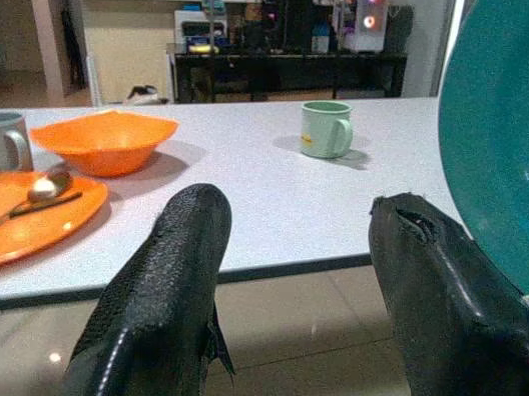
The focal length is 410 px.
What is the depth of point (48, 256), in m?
0.373
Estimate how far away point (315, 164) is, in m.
0.621
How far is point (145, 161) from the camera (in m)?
0.561
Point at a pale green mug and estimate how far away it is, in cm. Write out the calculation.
Location: (327, 127)
Endpoints: (302, 130), (352, 130)
Size in the image = 352 − 302 = 50 px
Real size ≈ 7.9 cm
Depth = focal length × real size / size in the image = 410 × 7.9 / 50 = 64.8 cm
